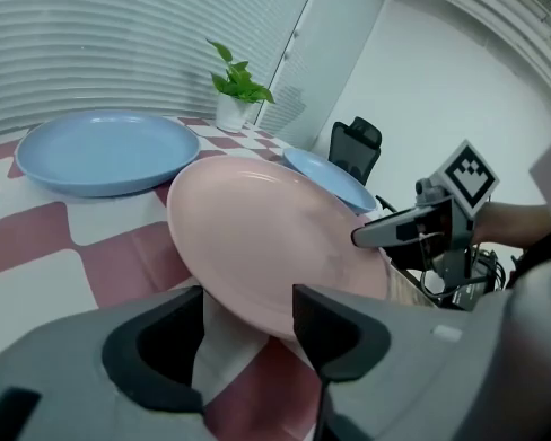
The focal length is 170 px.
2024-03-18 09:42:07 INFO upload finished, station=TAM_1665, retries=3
> Out of the spot at (243,160) and the spot at (322,258), which is closer in? Tell me briefly.
Should be the spot at (322,258).
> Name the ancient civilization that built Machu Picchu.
The Inca
> How far into the scene is the spot at (230,174), counting from the camera, in mm? Tell me briefly.
Roughly 221 mm.
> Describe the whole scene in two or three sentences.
A pink plate is tilted up above a table with a red and white checkered covering, with a second gripper holding its right side. Two blue plates and a small green plant in a white pot are also on the table. Behind them are window blinds, a white wall and a black office chair.
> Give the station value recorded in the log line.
TAM_1665
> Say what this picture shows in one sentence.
A wide-angle close-up shows grippers at work around plates on a checkered tabletop, with a potted plant nearby.
> The spot at (272,215) to the pink plate at (271,239), how far, in mm? Tell me briefly.
Looks like 40 mm.
> How far off is the pink plate at (271,239) from whoever took this picture, in mm? Tell me briefly.
It's 193 mm away.
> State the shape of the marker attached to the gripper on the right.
Square
